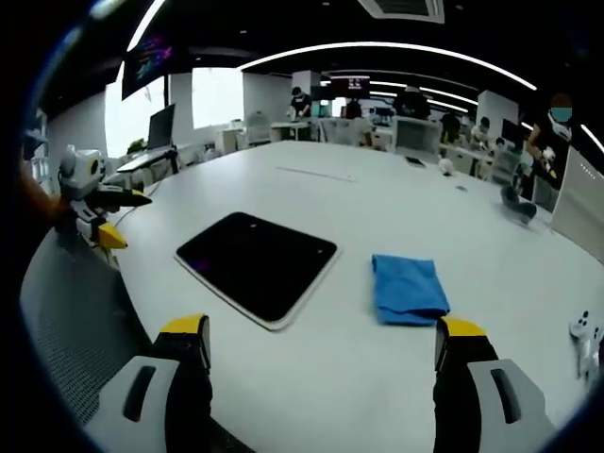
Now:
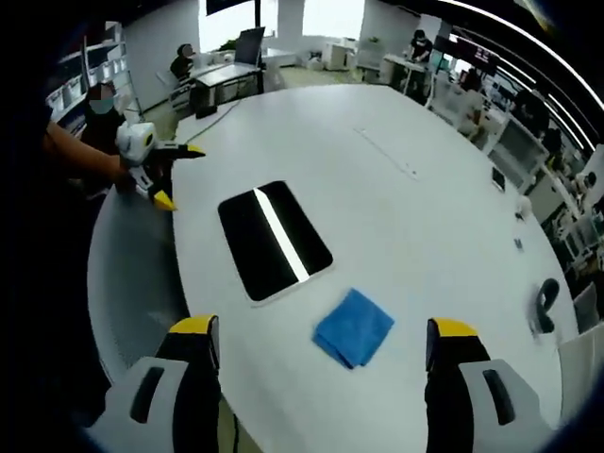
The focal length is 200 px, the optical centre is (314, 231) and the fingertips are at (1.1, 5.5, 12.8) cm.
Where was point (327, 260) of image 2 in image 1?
[331, 248]
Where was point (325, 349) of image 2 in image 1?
[393, 322]
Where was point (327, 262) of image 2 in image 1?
[332, 250]
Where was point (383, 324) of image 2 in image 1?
[426, 267]
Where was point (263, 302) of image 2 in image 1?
[287, 318]
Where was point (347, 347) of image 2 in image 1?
[419, 299]
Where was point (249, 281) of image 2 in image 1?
[257, 306]
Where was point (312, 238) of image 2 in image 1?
[304, 239]
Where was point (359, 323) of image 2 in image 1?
[406, 276]
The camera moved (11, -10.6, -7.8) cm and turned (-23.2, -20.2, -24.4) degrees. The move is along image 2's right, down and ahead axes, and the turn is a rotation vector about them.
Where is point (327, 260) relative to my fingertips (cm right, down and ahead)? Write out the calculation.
In image 1: (331, 248)
Lens distortion: small
Corrected for the turn = (331, 248) rotated by (23.2, 20.2, 24.4) degrees = (417, 187)
Parallax in x = 417 - 327 = 90 px
Pixels from centre = 417 - 314 = 103 px
Depth = (focal length · move right - pixels from centre · move ahead) / parallax = (200 · 11 - 103 · (-7.8)) / 90 = (2200 - (-803.4)) / 90 = 3003.4 / 90 = 33.4 cm
Right of the camera = (x - centre x) · depth / focal length = (327 - 314) · 33.4 / 200 = 2.2 cm
Down from the camera = (y - centre y) · depth / focal length = (260 - 231) · 33.4 / 200 = 4.8 cm
From the fingertips = (right, down, depth) - fingertips = (2.2, 4.8, 33.4) - (1.1, 5.5, 12.8) = (1.1, -0.7, 20.6) cm
Between the fingers? no
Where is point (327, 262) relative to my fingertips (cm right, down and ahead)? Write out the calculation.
In image 1: (332, 250)
Lens distortion: small
Corrected for the turn = (332, 250) rotated by (23.2, 20.2, 24.4) degrees = (417, 190)
Parallax in x = 417 - 327 = 90 px
Pixels from centre = 417 - 314 = 103 px
Depth = (focal length · move right - pixels from centre · move ahead) / parallax = (200 · 11 - 103 · (-7.8)) / 90 = (2200 - (-803.4)) / 90 = 3003.4 / 90 = 33.4 cm
Right of the camera ≈ 2.1 cm
Down from the camera ≈ 5.3 cm
From the fingertips = (right, down, depth) - fingertips = (2.1, 5.3, 33.4) - (1.1, 5.5, 12.8) = (1.0, -0.2, 20.6) cm
Between the fingers? no
